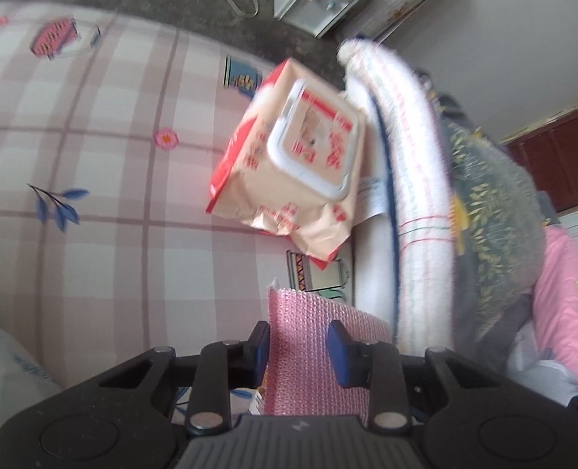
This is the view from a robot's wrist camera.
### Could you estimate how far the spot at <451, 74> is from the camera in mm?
1713 millimeters

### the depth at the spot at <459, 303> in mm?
259 millimeters

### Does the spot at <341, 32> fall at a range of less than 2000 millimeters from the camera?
yep

